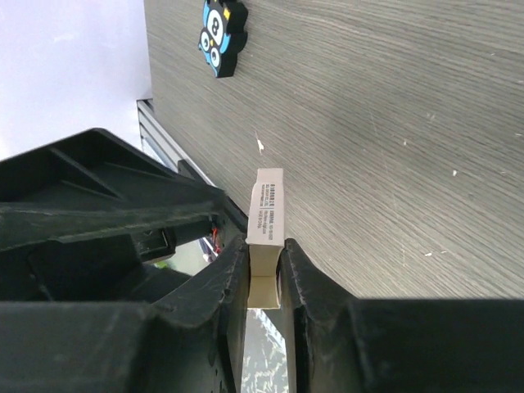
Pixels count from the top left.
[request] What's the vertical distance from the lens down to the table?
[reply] It's 7.2 inches up.
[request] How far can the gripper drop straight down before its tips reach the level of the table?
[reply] The drop is 4.5 inches.
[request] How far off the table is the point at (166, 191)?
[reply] It's 5.7 inches up.
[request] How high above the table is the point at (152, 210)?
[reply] It's 6.0 inches up.
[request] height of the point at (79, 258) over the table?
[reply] It's 7.1 inches up.
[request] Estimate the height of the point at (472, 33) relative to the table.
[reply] Its height is 0.0 inches.
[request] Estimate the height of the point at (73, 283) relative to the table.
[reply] Its height is 7.3 inches.
